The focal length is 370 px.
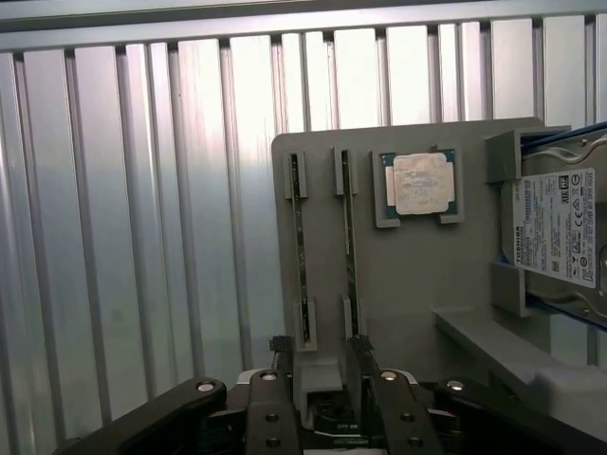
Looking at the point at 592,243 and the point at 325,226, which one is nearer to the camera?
the point at 592,243

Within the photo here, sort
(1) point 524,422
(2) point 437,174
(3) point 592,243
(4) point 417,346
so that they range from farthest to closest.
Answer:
1. (4) point 417,346
2. (2) point 437,174
3. (3) point 592,243
4. (1) point 524,422

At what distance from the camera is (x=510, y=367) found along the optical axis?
0.187 metres

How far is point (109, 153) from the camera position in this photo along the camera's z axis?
28.9 cm

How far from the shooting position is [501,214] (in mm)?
276

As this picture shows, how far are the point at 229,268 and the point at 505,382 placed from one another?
19.7 centimetres

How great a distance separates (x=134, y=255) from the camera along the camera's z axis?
29.3cm

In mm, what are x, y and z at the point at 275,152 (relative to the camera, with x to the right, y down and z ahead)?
(-20, -61, 283)

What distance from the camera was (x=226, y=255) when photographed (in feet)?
0.959

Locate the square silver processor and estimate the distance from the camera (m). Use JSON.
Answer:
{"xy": [417, 185], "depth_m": 0.269}

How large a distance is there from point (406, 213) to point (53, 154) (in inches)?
10.82

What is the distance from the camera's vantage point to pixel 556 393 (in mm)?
154

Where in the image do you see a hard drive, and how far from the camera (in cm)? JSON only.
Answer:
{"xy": [559, 227], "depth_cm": 21.3}

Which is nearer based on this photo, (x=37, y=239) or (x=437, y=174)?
(x=437, y=174)

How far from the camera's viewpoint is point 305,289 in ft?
0.920

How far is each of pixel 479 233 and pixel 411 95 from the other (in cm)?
11.8

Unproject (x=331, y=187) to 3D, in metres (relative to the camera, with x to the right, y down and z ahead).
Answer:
(0.022, -0.034, 0.282)

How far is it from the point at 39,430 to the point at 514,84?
1.542 feet

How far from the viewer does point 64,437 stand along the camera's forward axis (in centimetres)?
30.4
